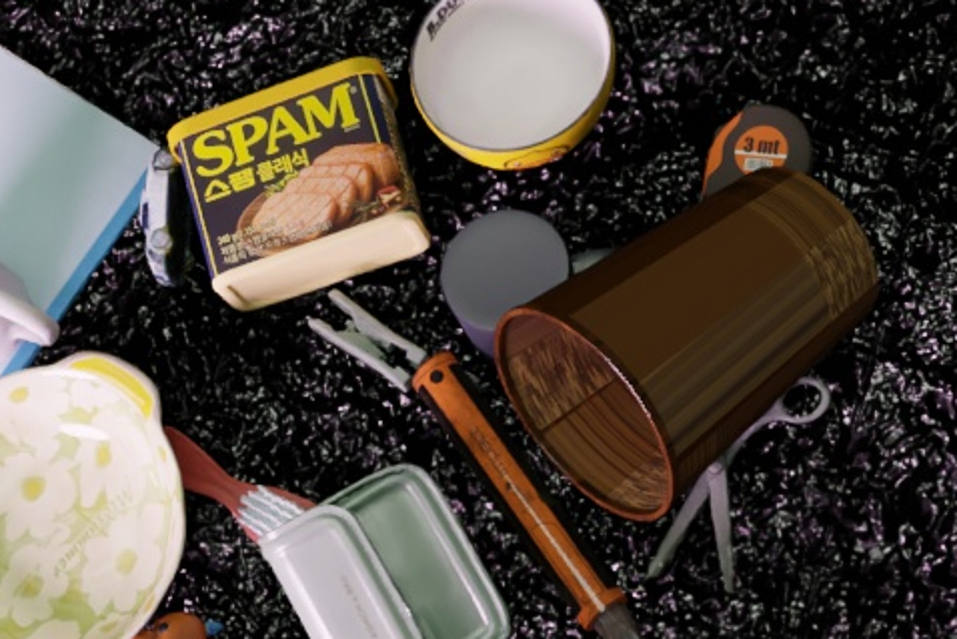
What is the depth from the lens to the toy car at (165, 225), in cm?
114.4
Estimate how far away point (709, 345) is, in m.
0.909
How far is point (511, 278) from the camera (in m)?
1.007
